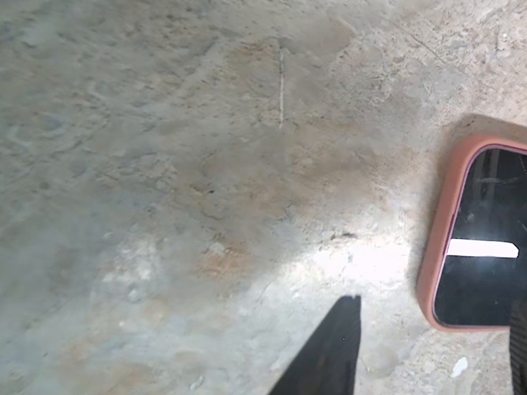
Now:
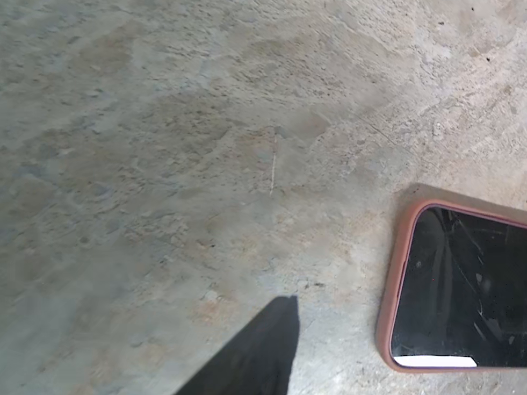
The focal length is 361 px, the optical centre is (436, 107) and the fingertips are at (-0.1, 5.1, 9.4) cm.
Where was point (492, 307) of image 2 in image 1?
out of view
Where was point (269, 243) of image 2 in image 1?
[283, 188]
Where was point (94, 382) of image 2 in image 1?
[92, 338]
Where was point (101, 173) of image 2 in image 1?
[48, 102]
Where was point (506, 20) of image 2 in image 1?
out of view
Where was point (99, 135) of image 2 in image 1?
[34, 49]
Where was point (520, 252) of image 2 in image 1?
out of view
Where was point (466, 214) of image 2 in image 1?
out of view
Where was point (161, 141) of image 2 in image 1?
[123, 57]
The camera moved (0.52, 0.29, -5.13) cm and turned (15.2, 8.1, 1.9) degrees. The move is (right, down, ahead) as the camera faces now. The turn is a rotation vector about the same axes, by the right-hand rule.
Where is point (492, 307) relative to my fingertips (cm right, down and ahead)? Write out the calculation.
Match in image 1: out of view, so can't triangulate
Depth by eye ~ 20.5 cm
Right of the camera ~ 3.3 cm
Down from the camera ~ 10.6 cm
Offset = (right, down, depth) - fingertips = (3.3, 10.6, 20.5) - (-0.1, 5.1, 9.4) = (3.4, 5.5, 11.1) cm
Would the fingertips close on that exact spot? no
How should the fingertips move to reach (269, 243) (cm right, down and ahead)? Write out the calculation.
Match in image 1: (283, 188)
Lens distortion: small
Corrected for the turn = (283, 188) rotated by (-15.2, -8.1, -1.9) degrees = (202, 317)
Parallax in y = 317 - 243 = 74 px
Pixels from centre = 317 - 107 = 210 px
Depth = (focal length * move down - pixels from centre * move ahead) / parallax = (361 * 0.29 - 210 * (-5.13)) / 74 = (104.69 - (-1077.3)) / 74 = 1181.99 / 74 = 16.0 cm
Right of the camera ~ -7.3 cm
Down from the camera ~ 5.5 cm
Offset = (right, down, depth) - fingertips = (-7.3, 5.5, 16.0) - (-0.1, 5.1, 9.4) = (-7.2, 0.4, 6.6) cm
Would the fingertips close on that exact spot? no
